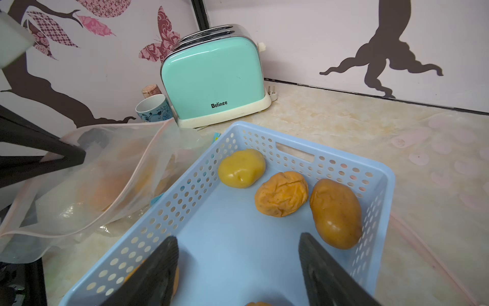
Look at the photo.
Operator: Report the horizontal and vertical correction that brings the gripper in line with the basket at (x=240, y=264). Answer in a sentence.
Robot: The end effector points straight at the basket after shifting 0.1 centimetres right and 16.3 centimetres down.
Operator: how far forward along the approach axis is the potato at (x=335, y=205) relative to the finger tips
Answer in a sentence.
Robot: Along the tool axis, the potato at (x=335, y=205) sits beyond the tool tip by 10.6 centimetres.
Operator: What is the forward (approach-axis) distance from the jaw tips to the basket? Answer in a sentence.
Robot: Looking down the gripper's axis, the fingertips are behind the basket by 8.9 centimetres.
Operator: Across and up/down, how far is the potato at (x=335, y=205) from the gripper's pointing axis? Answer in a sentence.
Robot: To line the gripper up with the potato at (x=335, y=205) in its own frame, it should move 12.5 centimetres right and 7.5 centimetres down.
